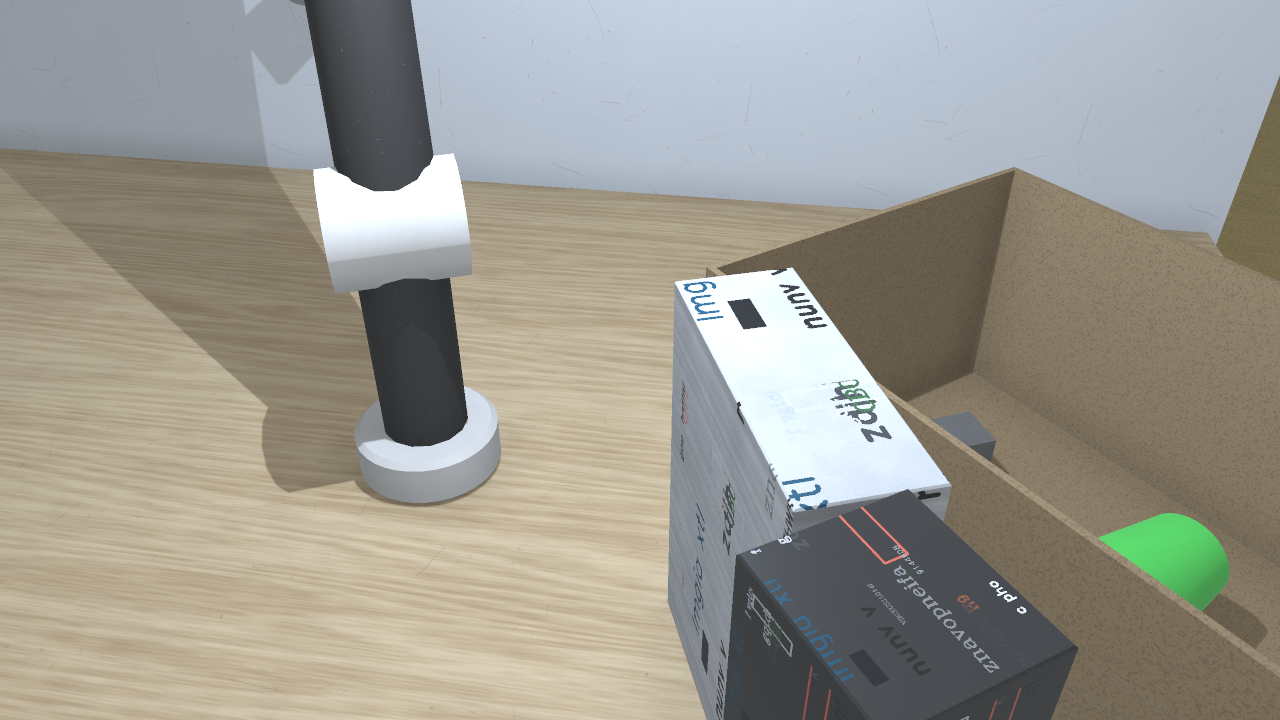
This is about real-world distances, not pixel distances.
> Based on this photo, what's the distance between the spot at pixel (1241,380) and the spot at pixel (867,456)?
0.357 meters.
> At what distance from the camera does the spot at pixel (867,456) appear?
0.351 meters.
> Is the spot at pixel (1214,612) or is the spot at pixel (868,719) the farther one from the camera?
The spot at pixel (1214,612).
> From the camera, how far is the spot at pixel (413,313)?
0.584 meters.
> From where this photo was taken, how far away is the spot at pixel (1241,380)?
0.580 meters.
